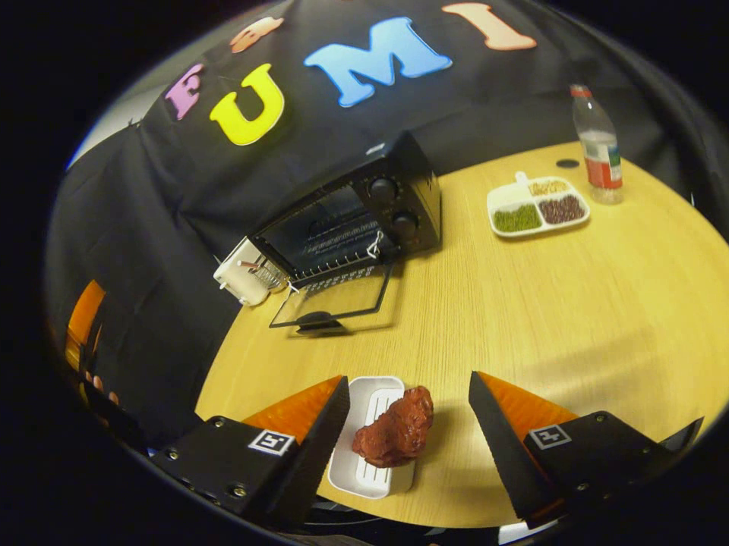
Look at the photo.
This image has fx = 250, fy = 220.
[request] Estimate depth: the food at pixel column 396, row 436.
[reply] about 0.140 m
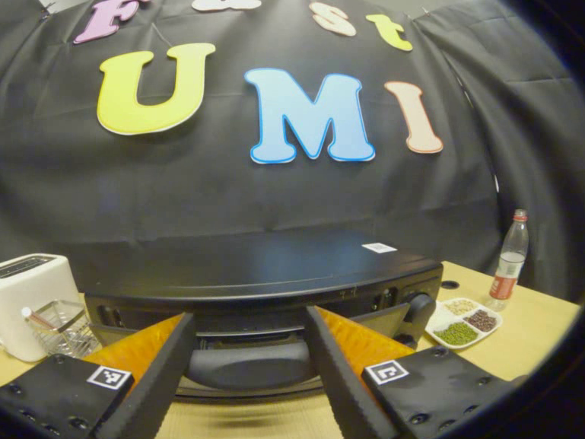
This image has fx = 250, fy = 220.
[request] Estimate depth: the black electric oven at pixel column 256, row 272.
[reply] about 0.235 m
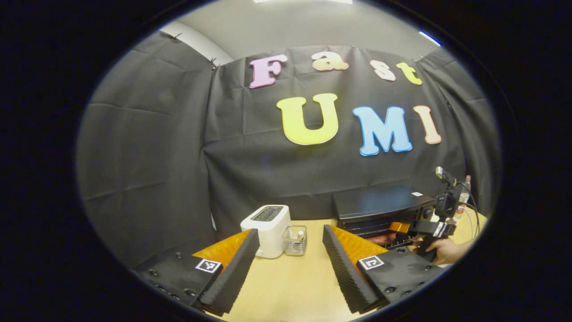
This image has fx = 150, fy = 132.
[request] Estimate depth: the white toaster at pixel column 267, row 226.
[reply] about 0.417 m
